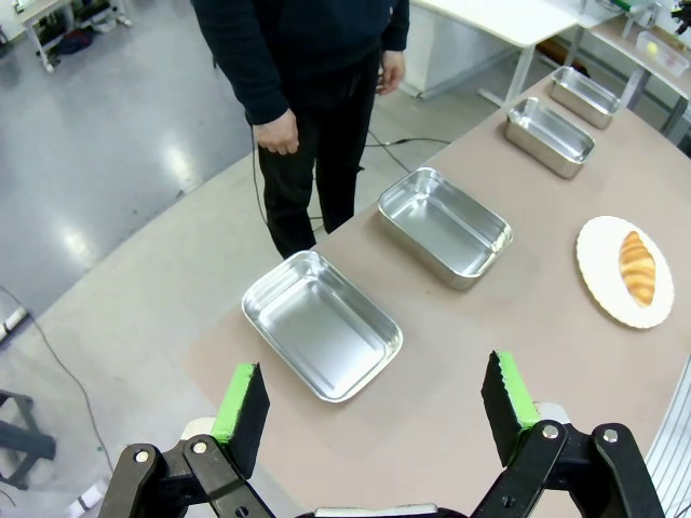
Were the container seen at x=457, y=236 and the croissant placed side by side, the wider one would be the container.
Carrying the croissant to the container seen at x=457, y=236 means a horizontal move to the left in the frame.
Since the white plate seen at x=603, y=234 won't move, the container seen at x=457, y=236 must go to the right in the image to meet it.
